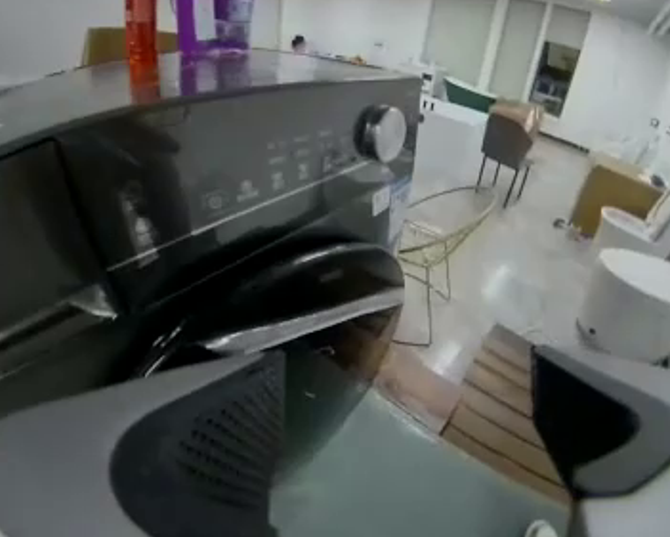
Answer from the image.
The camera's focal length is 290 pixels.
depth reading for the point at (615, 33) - 2.23 metres.
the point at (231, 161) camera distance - 0.20 metres.
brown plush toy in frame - False.
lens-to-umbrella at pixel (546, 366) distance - Not in view.
